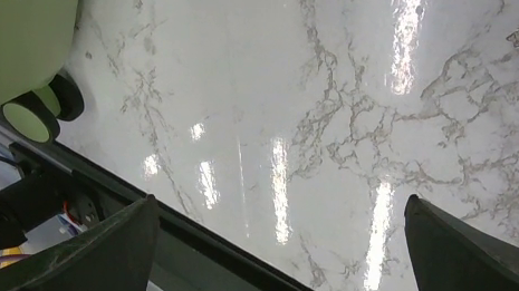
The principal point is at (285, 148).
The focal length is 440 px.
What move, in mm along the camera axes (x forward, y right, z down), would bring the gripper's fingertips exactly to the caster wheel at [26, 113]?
(236, -229, -52)
